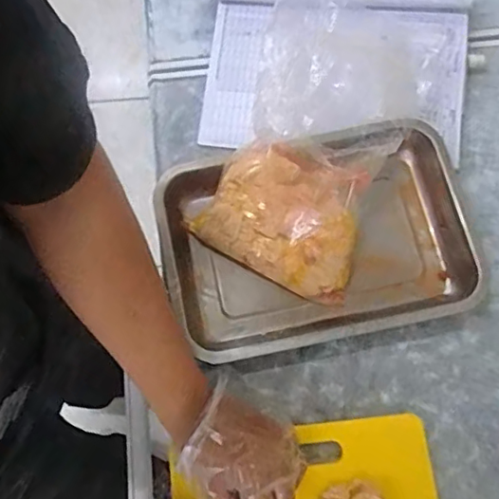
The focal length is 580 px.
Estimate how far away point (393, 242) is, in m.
0.58
